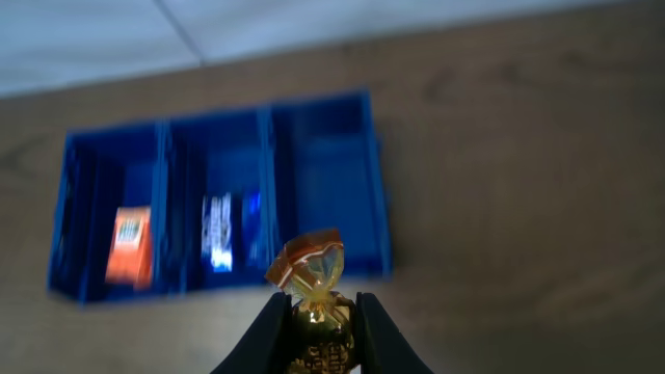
The tray at pixel <327, 178> has a depth from the camera of 0.374 m.
The gold-wrapped candy at pixel <310, 272> has a depth from the camera of 0.080 m.
Point <111, 224> has a depth from the camera of 0.353 m.
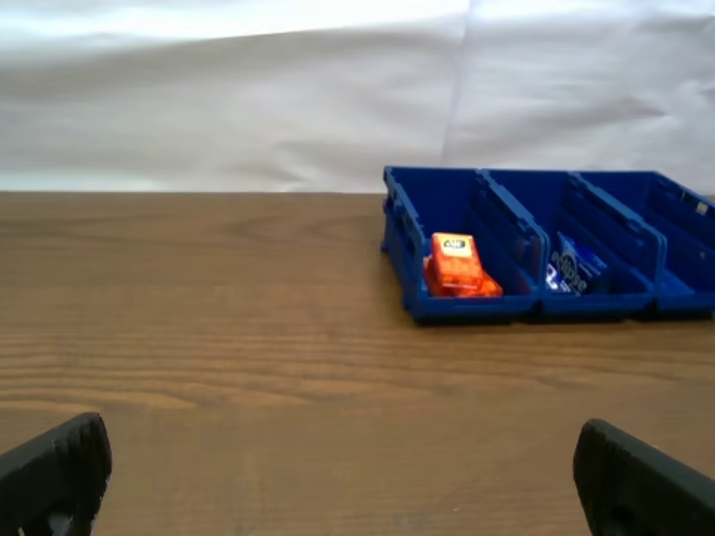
The white backdrop at pixel <315, 90> has a depth from the camera of 0.539 m.
Point <395, 259> has a depth from the camera of 0.450 m.
Point <408, 221> has a depth from the camera of 0.396 m.
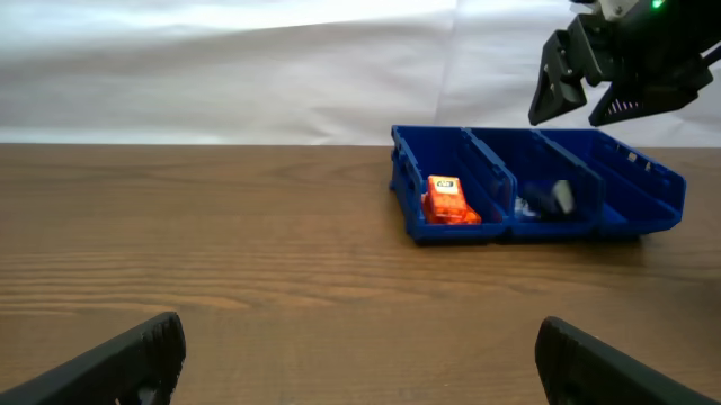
Point <99, 109> has a depth from the camera of 0.551 m.
The white backdrop at pixel <225, 68> has a depth from the camera of 0.530 m.
Point <423, 278> has a depth from the camera of 0.359 m.
